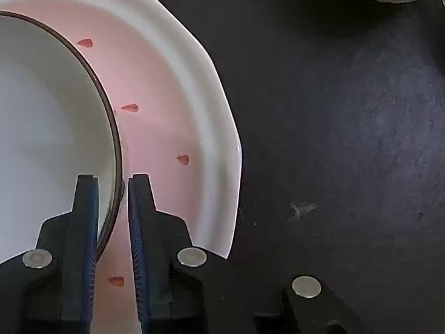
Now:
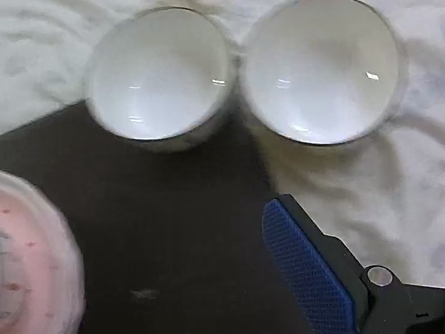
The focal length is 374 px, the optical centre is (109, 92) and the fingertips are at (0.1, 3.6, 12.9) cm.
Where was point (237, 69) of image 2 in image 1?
out of view
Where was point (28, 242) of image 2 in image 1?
[130, 102]
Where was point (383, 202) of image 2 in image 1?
out of view
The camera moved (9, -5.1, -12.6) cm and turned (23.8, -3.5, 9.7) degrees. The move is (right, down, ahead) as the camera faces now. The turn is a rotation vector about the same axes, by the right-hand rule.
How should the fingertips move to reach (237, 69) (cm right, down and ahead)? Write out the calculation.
Match in image 1: out of view, so can't triangulate
Depth by eye ≈ 24.3 cm
Right of the camera ≈ 8.7 cm
Down from the camera ≈ -1.6 cm
Offset = (right, down, depth) - fingertips = (8.7, -1.6, 24.3) - (0.1, 3.6, 12.9) = (8.6, -5.2, 11.4) cm
Is that point where the fingertips would close? no
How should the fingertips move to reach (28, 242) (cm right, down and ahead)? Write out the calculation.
Match in image 1: (130, 102)
Lens distortion: large, but it has little effect on this depth
With the camera's turn undone = (130, 102) rotated by (-23.8, 3.5, -9.7) degrees = (172, 262)
Shift in x = 172 - 28 = 144 px
Pixels from centre = 172 - 109 = 63 px
Depth = (focal length × move right - pixels from centre × move ahead) / shift = (374 × 9 - 63 × (-12.6)) / 144 = (3366 - (-793.8)) / 144 = 4159.8 / 144 = 28.9 cm
Right of the camera ≈ -6.7 cm
Down from the camera ≈ 12.5 cm
Offset = (right, down, depth) - fingertips = (-6.7, 12.5, 28.9) - (0.1, 3.6, 12.9) = (-6.8, 8.9, 16.0) cm
Is that point where the fingertips would close? no
